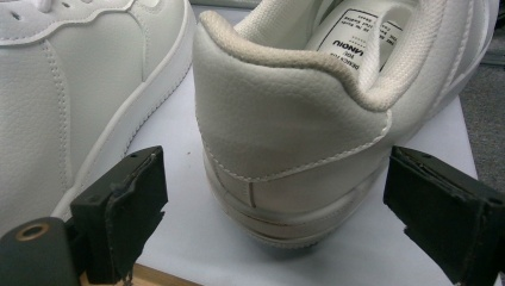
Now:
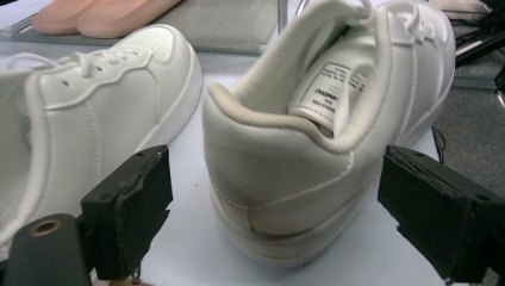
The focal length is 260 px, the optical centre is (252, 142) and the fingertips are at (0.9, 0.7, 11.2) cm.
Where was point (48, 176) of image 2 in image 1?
out of view
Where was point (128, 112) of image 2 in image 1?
[105, 63]
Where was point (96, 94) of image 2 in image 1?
[59, 35]
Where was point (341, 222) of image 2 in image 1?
[352, 205]
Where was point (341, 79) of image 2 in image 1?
[365, 28]
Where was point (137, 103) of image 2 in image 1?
[117, 53]
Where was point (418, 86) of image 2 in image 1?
[470, 33]
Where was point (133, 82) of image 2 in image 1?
[112, 27]
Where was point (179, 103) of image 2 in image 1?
[170, 58]
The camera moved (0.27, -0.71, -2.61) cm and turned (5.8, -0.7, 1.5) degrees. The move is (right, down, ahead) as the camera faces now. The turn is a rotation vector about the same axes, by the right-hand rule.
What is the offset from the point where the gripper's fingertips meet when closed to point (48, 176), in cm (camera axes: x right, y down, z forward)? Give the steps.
In image 1: out of view, so can't triangulate
Depth ≈ 12.3 cm
Right of the camera = (x − centre x) × depth / focal length = (48 − 252) × 12.3 / 260 = -9.7 cm
Down from the camera = (y − centre y) × depth / focal length = (176 − 142) × 12.3 / 260 = 1.6 cm
From the fingertips = (right, down, depth) − fingertips = (-9.7, 1.6, 12.3) − (0.9, 0.7, 11.2) = (-10.6, 0.9, 1.1) cm
If I closed now, would that point be between the fingertips? no
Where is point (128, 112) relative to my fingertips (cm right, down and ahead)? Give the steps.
In image 1: (105, 63)
Lens distortion: small
With the camera's turn undone = (105, 63) rotated by (-5.8, 0.7, -1.5) degrees = (111, 95)
Shift in x = 111 − 128 = -17 px
Pixels from centre = 111 − 252 = -141 px
Depth = (focal length × move right − pixels from centre × move ahead) / shift = (260 × 0.27 − (-141) × (-2.61)) / (-17) = (70.2 − 368.01) / (-17) = -297.81 / (-17) = 17.5 cm
Right of the camera = (x − centre x) × depth / focal length = (128 − 252) × 17.5 / 260 = -8.3 cm
Down from the camera = (y − centre y) × depth / focal length = (112 − 142) × 17.5 / 260 = -2.0 cm
From the fingertips = (right, down, depth) − fingertips = (-8.3, -2.0, 17.5) − (0.9, 0.7, 11.2) = (-9.2, -2.7, 6.3) cm
If I closed now, would that point be between the fingertips? no
